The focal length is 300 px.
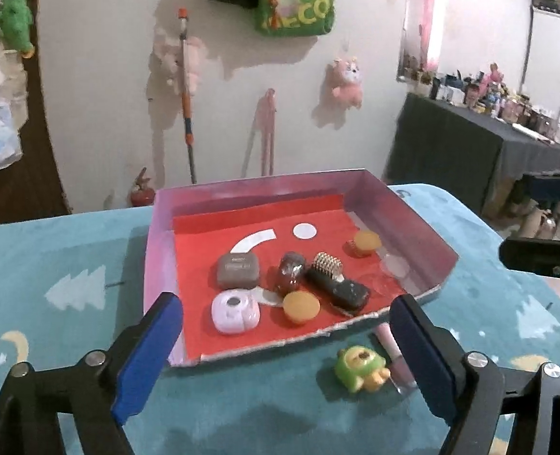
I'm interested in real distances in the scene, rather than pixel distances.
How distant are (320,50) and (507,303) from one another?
1282 mm

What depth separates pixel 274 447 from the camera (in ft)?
0.625

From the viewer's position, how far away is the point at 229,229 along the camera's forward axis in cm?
41.0

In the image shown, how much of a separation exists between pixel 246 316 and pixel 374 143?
5.001ft

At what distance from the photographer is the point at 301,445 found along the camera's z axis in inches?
7.57

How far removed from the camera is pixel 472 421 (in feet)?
0.150

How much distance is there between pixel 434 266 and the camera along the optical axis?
323mm

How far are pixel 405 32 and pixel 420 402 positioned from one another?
1.631 metres

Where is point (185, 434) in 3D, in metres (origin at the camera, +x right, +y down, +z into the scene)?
(-0.077, 0.171, 0.191)

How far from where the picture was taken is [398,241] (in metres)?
0.390

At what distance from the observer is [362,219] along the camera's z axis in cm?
45.3

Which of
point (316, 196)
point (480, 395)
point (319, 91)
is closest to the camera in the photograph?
point (480, 395)

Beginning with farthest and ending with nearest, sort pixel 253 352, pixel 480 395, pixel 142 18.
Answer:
1. pixel 142 18
2. pixel 253 352
3. pixel 480 395

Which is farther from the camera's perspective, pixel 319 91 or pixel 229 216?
pixel 319 91

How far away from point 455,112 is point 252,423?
4.717 feet

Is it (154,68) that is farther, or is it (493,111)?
(493,111)

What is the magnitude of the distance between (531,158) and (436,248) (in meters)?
1.305

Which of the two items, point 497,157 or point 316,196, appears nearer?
point 316,196

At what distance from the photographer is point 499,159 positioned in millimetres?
947

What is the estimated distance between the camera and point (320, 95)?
1323 millimetres

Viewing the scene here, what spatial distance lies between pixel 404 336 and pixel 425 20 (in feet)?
5.744

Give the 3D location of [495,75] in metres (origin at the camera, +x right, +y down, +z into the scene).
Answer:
(1.457, -1.016, 1.414)

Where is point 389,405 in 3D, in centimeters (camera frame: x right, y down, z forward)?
(9.7, 16.1, 21.9)
